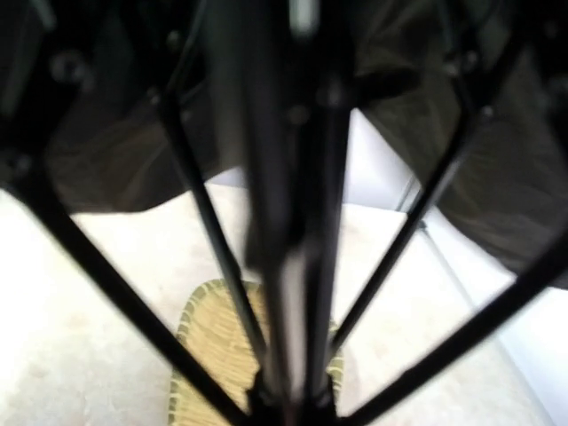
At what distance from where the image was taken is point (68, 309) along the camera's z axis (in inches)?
17.32

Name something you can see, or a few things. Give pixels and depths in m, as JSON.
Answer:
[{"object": "woven yellow straw mat", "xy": [209, 356], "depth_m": 0.432}]

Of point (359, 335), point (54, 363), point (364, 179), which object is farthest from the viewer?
point (364, 179)

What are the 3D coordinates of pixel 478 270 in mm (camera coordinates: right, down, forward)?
(321, 92, 692)

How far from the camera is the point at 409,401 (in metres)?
0.46

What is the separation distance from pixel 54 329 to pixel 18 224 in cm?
18.0

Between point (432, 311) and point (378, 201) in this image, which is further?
point (378, 201)

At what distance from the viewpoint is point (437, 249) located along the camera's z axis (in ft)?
2.53

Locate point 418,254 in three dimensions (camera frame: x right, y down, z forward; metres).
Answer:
(0.231, 0.068, 0.733)

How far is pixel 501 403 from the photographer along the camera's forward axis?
49.0 centimetres

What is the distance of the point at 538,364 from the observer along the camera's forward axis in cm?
54.6

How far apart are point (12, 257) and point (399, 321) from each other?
483 millimetres

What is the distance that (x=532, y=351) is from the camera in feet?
1.84

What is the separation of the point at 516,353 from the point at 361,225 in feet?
1.05

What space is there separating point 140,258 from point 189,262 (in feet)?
0.20

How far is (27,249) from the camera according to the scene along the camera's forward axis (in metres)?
0.49

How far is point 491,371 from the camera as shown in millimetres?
534

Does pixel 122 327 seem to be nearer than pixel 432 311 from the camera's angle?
Yes
